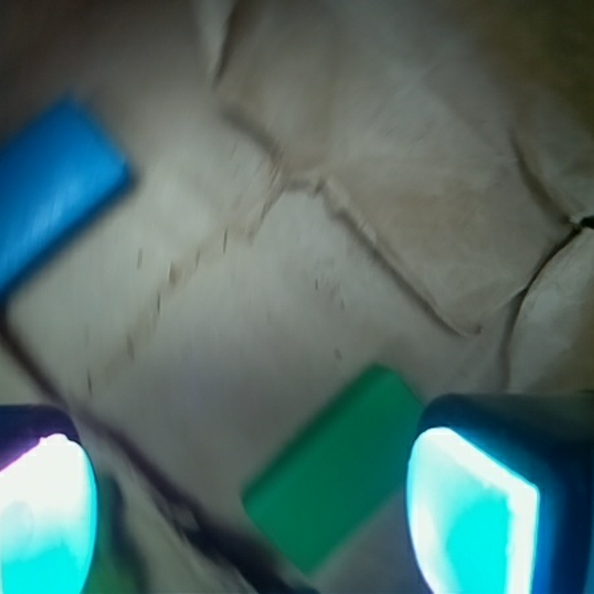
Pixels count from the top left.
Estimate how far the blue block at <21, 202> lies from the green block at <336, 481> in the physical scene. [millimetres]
128 millimetres
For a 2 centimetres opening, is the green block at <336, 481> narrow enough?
nope
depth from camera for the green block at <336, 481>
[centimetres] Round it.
13 centimetres
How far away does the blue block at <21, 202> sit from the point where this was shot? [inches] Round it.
5 inches
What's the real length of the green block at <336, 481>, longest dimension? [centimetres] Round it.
6 centimetres
